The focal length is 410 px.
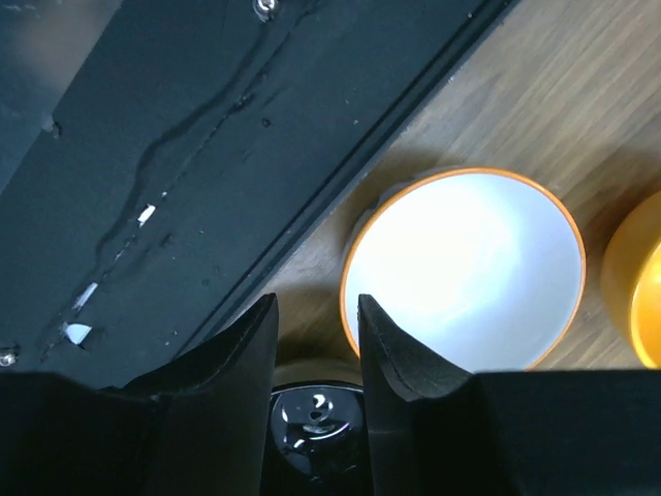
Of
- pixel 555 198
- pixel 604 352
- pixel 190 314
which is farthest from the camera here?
pixel 604 352

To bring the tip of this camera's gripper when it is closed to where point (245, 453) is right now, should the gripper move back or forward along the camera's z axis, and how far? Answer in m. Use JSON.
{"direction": "back", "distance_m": 0.056}

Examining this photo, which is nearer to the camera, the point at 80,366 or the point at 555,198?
the point at 555,198

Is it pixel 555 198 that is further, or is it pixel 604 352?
pixel 604 352

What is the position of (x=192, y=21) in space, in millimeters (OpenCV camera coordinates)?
(-64, -105, 184)

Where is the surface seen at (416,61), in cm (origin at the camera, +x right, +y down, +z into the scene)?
(4.0, -9.1, 19.5)

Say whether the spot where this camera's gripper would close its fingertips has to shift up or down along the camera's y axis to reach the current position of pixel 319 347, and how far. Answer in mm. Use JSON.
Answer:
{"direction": "down", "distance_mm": 39}

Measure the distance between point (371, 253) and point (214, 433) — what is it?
0.15 m

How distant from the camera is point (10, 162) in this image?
20.0 centimetres

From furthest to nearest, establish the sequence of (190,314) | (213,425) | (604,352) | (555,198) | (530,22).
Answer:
(604,352) > (190,314) > (530,22) > (555,198) > (213,425)

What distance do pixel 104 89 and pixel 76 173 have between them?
0.04m

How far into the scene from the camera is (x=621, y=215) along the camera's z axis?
0.749ft

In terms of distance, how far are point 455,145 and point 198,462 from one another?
0.19 metres

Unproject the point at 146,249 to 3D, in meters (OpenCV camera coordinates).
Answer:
(-0.102, 0.000, 0.219)

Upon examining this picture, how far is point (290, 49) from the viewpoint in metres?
0.19

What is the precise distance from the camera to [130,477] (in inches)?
1.93

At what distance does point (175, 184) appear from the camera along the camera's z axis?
0.684 feet

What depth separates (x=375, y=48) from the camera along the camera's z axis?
192mm

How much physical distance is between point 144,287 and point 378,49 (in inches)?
6.96

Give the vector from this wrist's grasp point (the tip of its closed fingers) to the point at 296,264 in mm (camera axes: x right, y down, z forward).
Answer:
(-14, -12, 79)

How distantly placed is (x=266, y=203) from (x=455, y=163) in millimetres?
102

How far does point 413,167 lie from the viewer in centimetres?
21.3

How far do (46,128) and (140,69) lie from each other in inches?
2.19

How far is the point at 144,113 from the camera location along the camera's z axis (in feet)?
0.64

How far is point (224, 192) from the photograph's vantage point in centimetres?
21.2

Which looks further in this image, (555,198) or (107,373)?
(107,373)

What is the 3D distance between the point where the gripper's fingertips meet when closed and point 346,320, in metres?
0.04
